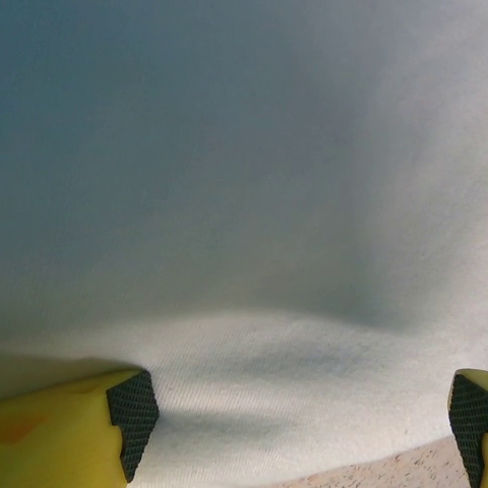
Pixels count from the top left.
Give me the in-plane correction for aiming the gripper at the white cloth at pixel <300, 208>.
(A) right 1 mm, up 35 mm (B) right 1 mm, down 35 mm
A
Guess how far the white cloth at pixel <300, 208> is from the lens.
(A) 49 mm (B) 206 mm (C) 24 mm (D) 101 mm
D
